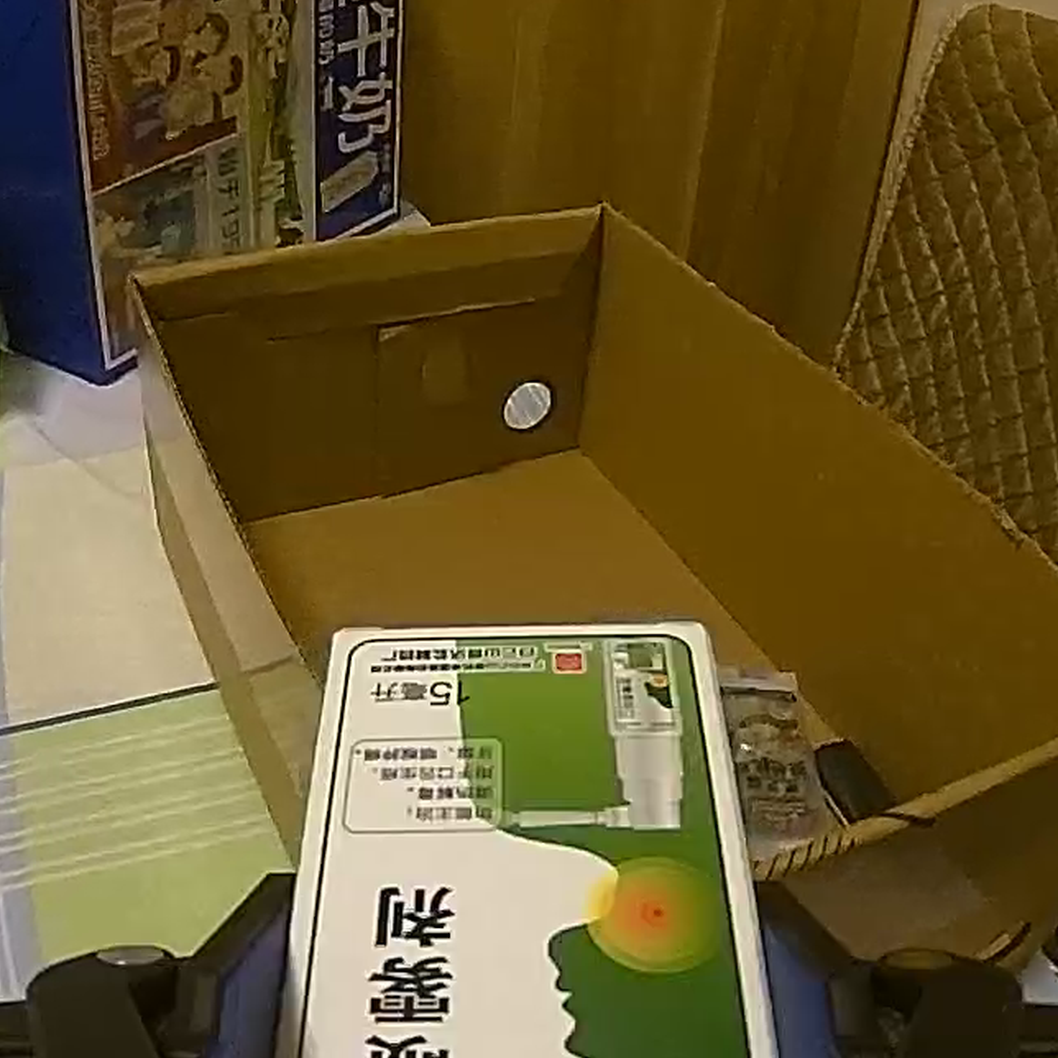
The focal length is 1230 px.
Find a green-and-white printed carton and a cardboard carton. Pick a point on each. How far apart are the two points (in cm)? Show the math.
Green-and-white printed carton: at (529, 1019), depth ≈ 12.5 cm
Cardboard carton: at (521, 419), depth ≈ 57.9 cm
Gap across the image ≈ 13.3 cm
Depth gap = 57.9 - 12.5 = 45.4 cm
Straight-line distance = √(gap across the image² + depth gap²) = √(13.3² + 45.4²) = 47.3 cm
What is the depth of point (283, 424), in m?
0.52
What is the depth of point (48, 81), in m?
0.52
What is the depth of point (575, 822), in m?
0.15
